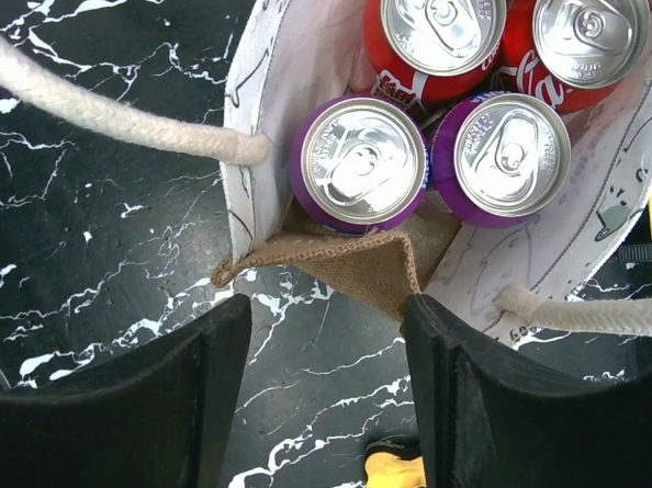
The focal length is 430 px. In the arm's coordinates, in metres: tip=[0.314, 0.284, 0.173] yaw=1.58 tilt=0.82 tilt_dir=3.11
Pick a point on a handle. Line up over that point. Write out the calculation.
Handle: at (93, 112)
Spot straight below the gripper: (326, 284)
Offset right in the picture ≈ -0.062 m
Offset up in the picture ≈ 0.055 m
Picture right, in the arm's axes = (cos(yaw), sin(yaw)) = (cos(1.58), sin(1.58)) = (-0.009, 1.000)
Picture up, in the arm's axes = (-sin(yaw), cos(yaw)) = (-1.000, -0.009)
Move = offset right * picture right + offset up * picture up = -0.062 * (-0.009, 1.000) + 0.055 * (-1.000, -0.009) = (-0.054, -0.062) m
Goal = tip + move = (0.314, 0.284) + (-0.054, -0.062) = (0.260, 0.222) m
Distance to move = sqrt((-0.054)^2 + (-0.062)^2) = 0.082 m
Lined up to begin with (within 0.02 m)? 0.082 >= 0.02, so no
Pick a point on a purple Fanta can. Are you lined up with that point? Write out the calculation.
Purple Fanta can: at (359, 166)
Spot straight below the gripper: (326, 284)
Offset right in the picture ≈ 0.013 m
Offset up in the picture ≈ 0.052 m
Picture right, in the arm's axes = (cos(yaw), sin(yaw)) = (cos(1.58), sin(1.58)) = (-0.009, 1.000)
Picture up, in the arm's axes = (-sin(yaw), cos(yaw)) = (-1.000, -0.009)
Move = offset right * picture right + offset up * picture up = 0.013 * (-0.009, 1.000) + 0.052 * (-1.000, -0.009) = (-0.052, 0.013) m
Goal = tip + move = (0.314, 0.284) + (-0.052, 0.013) = (0.262, 0.297) m
Distance to move = sqrt((-0.052)^2 + 0.013^2) = 0.054 m
Lined up (within 0.02 m)? 0.054 >= 0.02, so no
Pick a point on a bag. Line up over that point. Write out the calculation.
Bag: at (299, 50)
Spot straight below the gripper: (326, 284)
Offset right in the picture ≈ -0.013 m
Offset up in the picture ≈ 0.108 m
Picture right, in the arm's axes = (cos(yaw), sin(yaw)) = (cos(1.58), sin(1.58)) = (-0.009, 1.000)
Picture up, in the arm's axes = (-sin(yaw), cos(yaw)) = (-1.000, -0.009)
Move = offset right * picture right + offset up * picture up = -0.013 * (-0.009, 1.000) + 0.108 * (-1.000, -0.009) = (-0.108, -0.014) m
Goal = tip + move = (0.314, 0.284) + (-0.108, -0.014) = (0.206, 0.270) m
Distance to move = sqrt((-0.108)^2 + (-0.014)^2) = 0.109 m
Lined up to begin with (within 0.02 m)? 0.109 >= 0.02, so no
